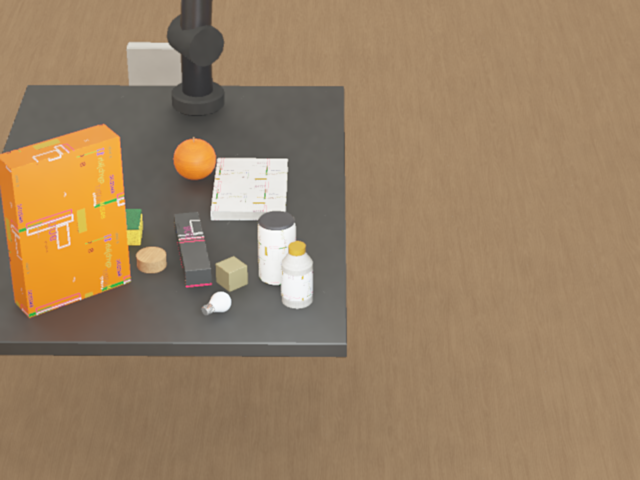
Operator: What is the distance between the camera and the can located at (274, 243)?
Robot: I'd estimate 2.72 metres.
Operator: Is the cylinder located at (151, 260) out past 6.8 metres from the camera? (Y/N)
Robot: N
Operator: Where along the depth axis is the box located at (65, 219), counting from the camera?
Robot: Roughly 2.63 metres.
